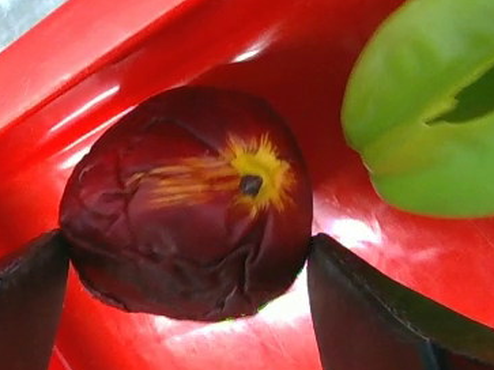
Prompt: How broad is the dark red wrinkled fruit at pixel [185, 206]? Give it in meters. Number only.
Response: 0.061

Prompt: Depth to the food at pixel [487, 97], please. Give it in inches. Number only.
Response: 4.1

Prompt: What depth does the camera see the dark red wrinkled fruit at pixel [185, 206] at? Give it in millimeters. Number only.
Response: 118

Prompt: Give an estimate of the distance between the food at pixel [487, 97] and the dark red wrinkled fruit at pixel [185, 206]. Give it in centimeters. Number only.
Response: 6.6

